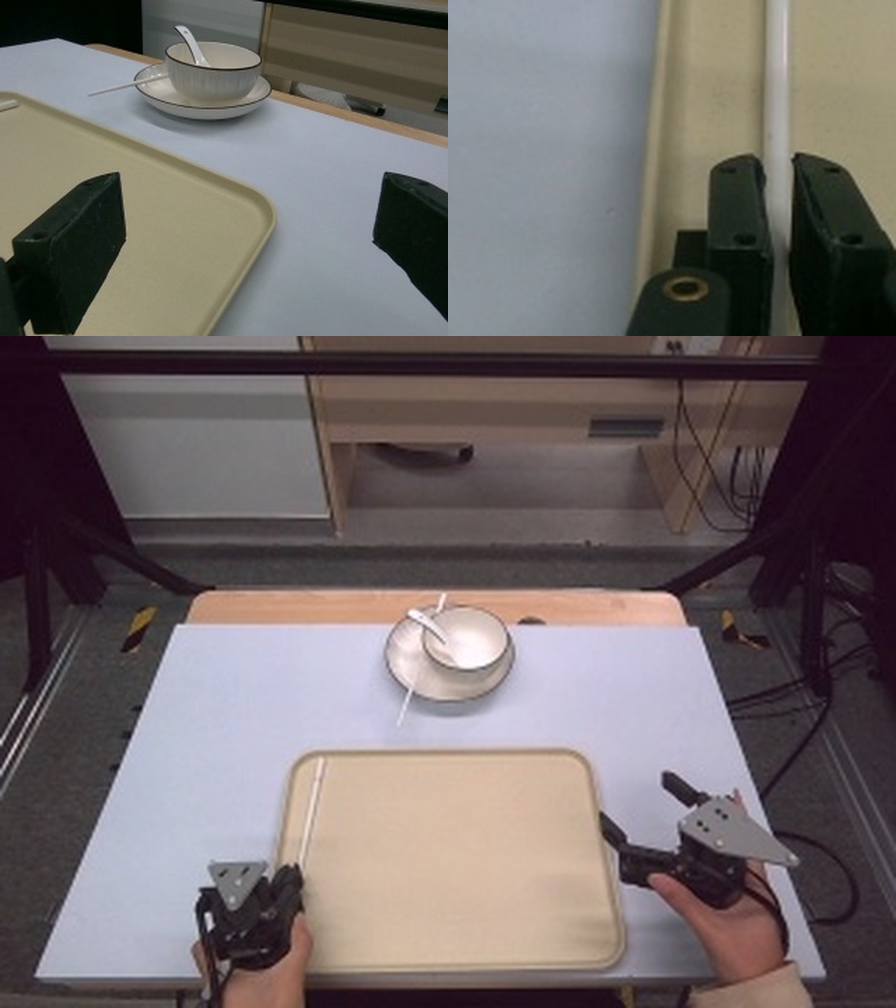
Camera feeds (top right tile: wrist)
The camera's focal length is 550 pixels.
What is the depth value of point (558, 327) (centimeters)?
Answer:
Approx. 10.4 cm
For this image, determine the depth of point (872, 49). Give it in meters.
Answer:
Approx. 0.155 m
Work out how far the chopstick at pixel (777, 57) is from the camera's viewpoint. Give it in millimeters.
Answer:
Approx. 146 mm
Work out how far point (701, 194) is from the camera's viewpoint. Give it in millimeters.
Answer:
Approx. 122 mm
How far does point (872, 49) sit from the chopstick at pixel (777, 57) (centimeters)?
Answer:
Approx. 3.1 cm
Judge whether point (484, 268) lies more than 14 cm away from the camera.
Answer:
No
